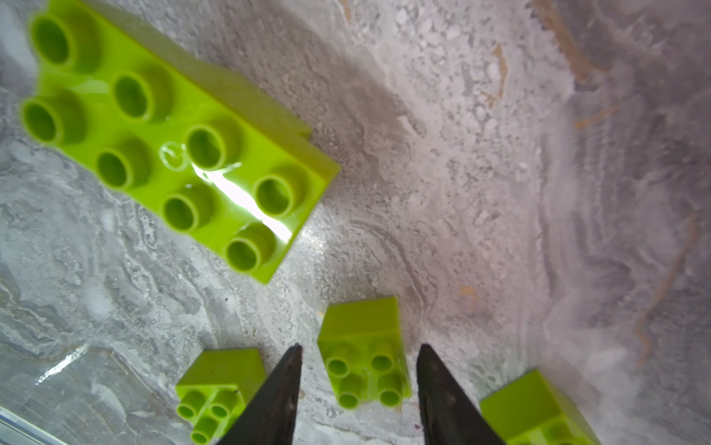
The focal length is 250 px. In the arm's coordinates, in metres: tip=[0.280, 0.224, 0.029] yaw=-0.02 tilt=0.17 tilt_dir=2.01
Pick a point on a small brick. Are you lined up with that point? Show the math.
Small brick: at (363, 354)
Going straight down, the gripper lands at: (357, 360)
Gap right in the picture ≈ 0.002 m
Gap up in the picture ≈ 0.003 m
Picture right, in the arm's axes = (cos(yaw), sin(yaw)) = (cos(-0.02), sin(-0.02)) = (1.000, -0.020)
Picture up, in the arm's axes = (-sin(yaw), cos(yaw)) = (0.020, 1.000)
Move = gap right · picture right + gap up · picture up = 0.002 · (1.000, -0.020) + 0.003 · (0.020, 1.000) = (0.002, 0.003) m
Goal = tip + move = (0.280, 0.224) + (0.002, 0.003) = (0.282, 0.227) m
Length of the move = √(0.002² + 0.003²) = 0.004 m
Lined up (within 0.02 m)? 0.004 < 0.02, so yes
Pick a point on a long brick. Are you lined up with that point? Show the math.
Long brick: at (172, 142)
Going straight down, the gripper lands at: (357, 360)
Gap right in the picture ≈ -0.040 m
Gap up in the picture ≈ 0.075 m
Picture right, in the arm's axes = (cos(yaw), sin(yaw)) = (cos(-0.02), sin(-0.02)) = (1.000, -0.020)
Picture up, in the arm's axes = (-sin(yaw), cos(yaw)) = (0.020, 1.000)
Move = gap right · picture right + gap up · picture up = -0.040 · (1.000, -0.020) + 0.075 · (0.020, 1.000) = (-0.038, 0.076) m
Goal = tip + move = (0.280, 0.224) + (-0.038, 0.076) = (0.242, 0.300) m
Length of the move = √((-0.038)² + 0.076²) = 0.085 m
Lined up (within 0.02 m)? 0.085 ≥ 0.02, so no
